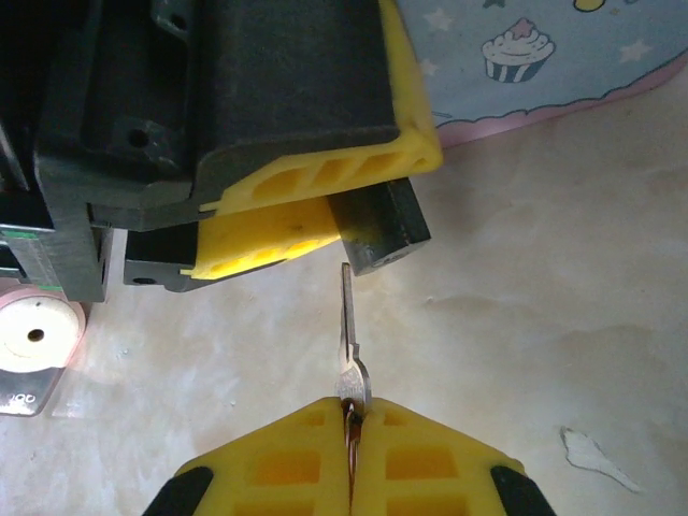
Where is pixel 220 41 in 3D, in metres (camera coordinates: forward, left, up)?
(0.068, 0.020, 0.036)

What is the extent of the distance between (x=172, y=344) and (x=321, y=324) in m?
0.10

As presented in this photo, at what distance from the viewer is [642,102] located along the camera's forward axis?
0.365ft

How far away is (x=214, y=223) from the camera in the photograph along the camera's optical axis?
4.35 inches

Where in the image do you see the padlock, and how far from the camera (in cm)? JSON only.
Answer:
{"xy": [378, 226], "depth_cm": 10.7}

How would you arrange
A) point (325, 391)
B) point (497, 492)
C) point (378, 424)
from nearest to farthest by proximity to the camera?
1. point (497, 492)
2. point (378, 424)
3. point (325, 391)

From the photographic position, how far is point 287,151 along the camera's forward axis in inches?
2.81

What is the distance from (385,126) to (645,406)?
0.263 ft

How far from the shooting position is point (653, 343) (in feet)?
0.30

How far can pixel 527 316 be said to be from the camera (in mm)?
110

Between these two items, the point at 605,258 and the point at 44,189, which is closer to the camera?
the point at 44,189

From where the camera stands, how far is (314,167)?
0.267ft

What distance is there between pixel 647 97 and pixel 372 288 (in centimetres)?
9.5

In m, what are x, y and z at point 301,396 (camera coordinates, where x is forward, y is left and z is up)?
(0.148, 0.015, -0.047)

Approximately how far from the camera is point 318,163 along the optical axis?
8.0cm

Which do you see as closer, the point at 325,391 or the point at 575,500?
the point at 575,500

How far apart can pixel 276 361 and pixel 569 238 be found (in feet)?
0.36

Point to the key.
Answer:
(349, 324)

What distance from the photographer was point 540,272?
0.11m
